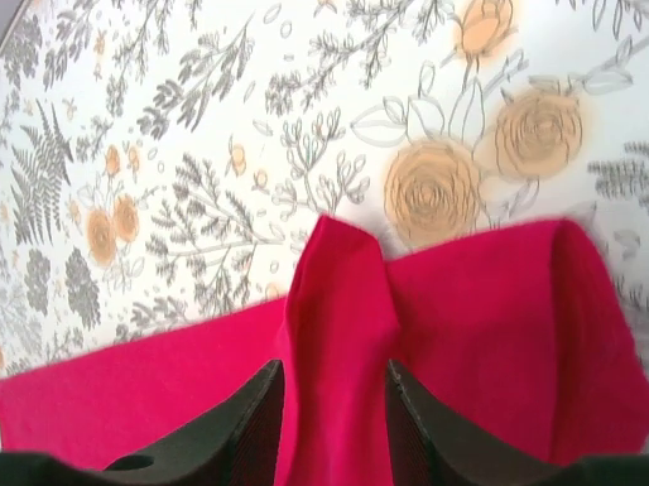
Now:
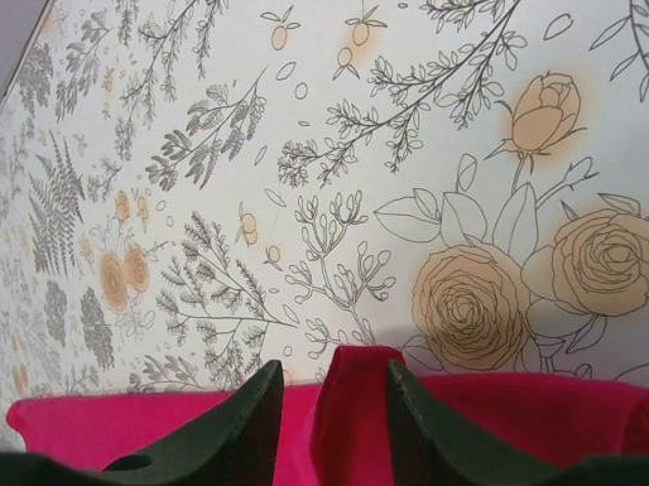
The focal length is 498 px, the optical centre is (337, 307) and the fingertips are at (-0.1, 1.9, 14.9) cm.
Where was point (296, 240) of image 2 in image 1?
[281, 162]
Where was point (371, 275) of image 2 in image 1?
[349, 181]
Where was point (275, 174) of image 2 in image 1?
[263, 107]
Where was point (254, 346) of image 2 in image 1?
[242, 269]
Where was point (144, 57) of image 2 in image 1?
[137, 17]
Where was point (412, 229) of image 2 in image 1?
[382, 134]
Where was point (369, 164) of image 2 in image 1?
[345, 85]
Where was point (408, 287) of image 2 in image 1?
[380, 185]
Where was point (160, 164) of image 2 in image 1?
[152, 115]
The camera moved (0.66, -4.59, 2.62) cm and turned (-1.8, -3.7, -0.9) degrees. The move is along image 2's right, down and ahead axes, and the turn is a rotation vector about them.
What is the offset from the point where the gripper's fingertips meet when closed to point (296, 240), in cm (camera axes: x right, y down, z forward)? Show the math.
Same point in image 1: (281, 162)
Lens distortion: small
Without the rotation = (281, 162) rotated by (1.8, 3.7, 0.9) degrees = (315, 145)
Disparity in y = 145 - 240 = -95 px
Pixels from centre = 145 - 307 = -162 px
Depth = (focal length * move down - pixels from centre * move ahead) / disparity = (498 * (-4.59) - (-162) * 2.62) / (-95) = (-2285.82 - (-424.44)) / (-95) = -1861.38 / (-95) = 19.6 cm
Right of the camera = (x - centre x) * depth / focal length = (296 - 337) * 19.6 / 498 = -1.6 cm
Down from the camera = (y - centre y) * depth / focal length = (240 - 307) * 19.6 / 498 = -2.6 cm
Offset = (right, down, depth) - fingertips = (-1.6, -2.6, 19.6) - (-0.1, 1.9, 14.9) = (-1.5, -4.5, 4.7) cm
Between the fingers? no
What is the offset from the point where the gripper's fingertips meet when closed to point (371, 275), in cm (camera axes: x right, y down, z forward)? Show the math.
Same point in image 1: (349, 181)
Lens distortion: small
Without the rotation = (349, 181) rotated by (1.8, 3.7, 0.9) degrees = (384, 164)
Disparity in y = 164 - 275 = -111 px
Pixels from centre = 164 - 307 = -143 px
Depth = (focal length * move down - pixels from centre * move ahead) / disparity = (498 * (-4.59) - (-143) * 2.62) / (-111) = (-2285.82 - (-374.66)) / (-111) = -1911.16 / (-111) = 17.2 cm
Right of the camera = (x - centre x) * depth / focal length = (371 - 337) * 17.2 / 498 = 1.2 cm
Down from the camera = (y - centre y) * depth / focal length = (275 - 307) * 17.2 / 498 = -1.1 cm
Offset = (right, down, depth) - fingertips = (1.2, -1.1, 17.2) - (-0.1, 1.9, 14.9) = (1.3, -3.0, 2.3) cm
Between the fingers? no
